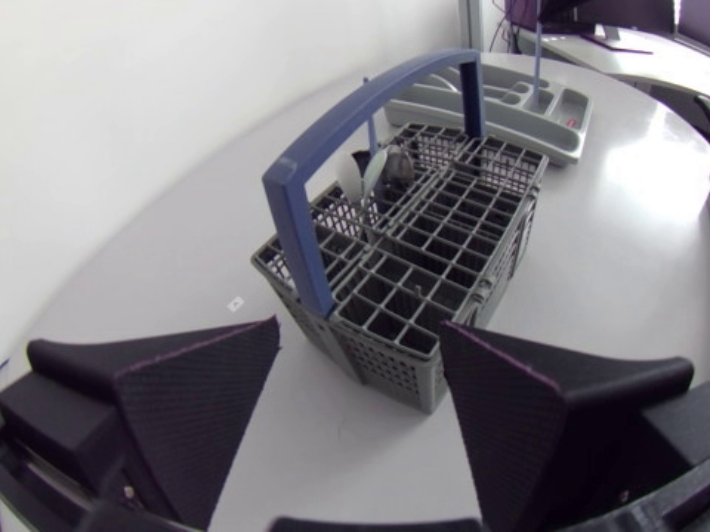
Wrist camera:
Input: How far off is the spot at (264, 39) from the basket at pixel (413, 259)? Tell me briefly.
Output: That's roughly 67.5cm.
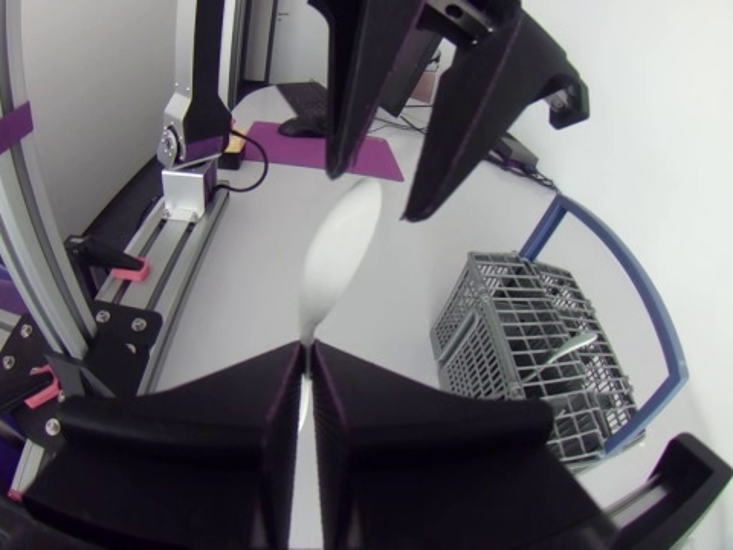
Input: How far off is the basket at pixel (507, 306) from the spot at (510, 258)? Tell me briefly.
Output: That's roughly 6.8cm.
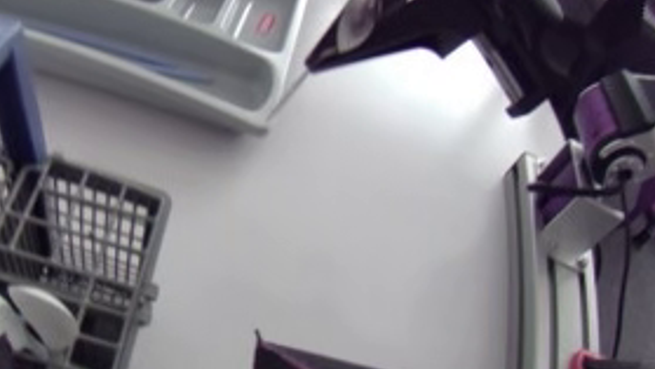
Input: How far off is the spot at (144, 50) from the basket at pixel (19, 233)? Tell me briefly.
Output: That's roughly 29.5cm.
